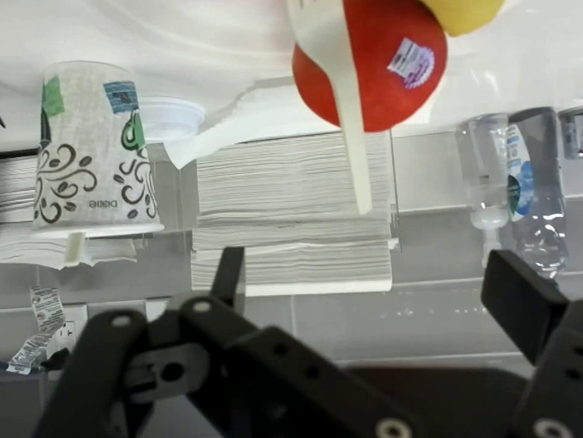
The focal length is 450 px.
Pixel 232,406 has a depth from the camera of 10 cm.
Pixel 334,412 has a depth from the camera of 7 cm.
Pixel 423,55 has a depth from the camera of 22 cm.
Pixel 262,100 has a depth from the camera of 40 cm.
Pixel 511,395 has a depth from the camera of 9 cm.
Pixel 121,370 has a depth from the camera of 9 cm.
